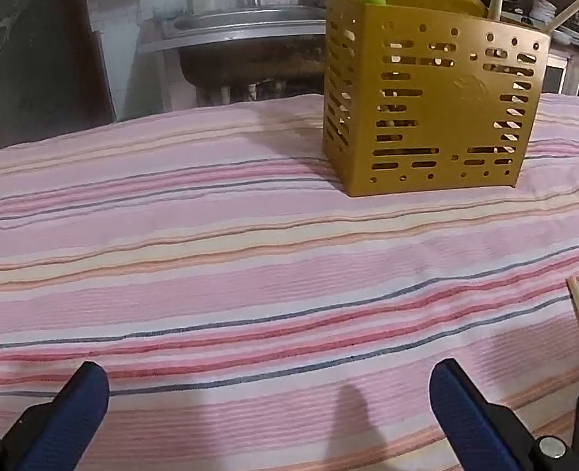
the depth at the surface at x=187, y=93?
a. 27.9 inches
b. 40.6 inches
b. 40.6 inches
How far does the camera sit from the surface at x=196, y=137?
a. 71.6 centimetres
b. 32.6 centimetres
b. 32.6 centimetres
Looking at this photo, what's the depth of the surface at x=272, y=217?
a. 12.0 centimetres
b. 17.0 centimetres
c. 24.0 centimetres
c. 24.0 centimetres
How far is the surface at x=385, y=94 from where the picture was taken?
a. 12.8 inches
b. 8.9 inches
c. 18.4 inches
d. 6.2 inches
b. 8.9 inches
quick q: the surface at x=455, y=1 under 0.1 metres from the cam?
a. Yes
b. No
b. No
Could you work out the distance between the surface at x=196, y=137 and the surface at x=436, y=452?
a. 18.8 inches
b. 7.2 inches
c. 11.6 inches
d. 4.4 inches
c. 11.6 inches
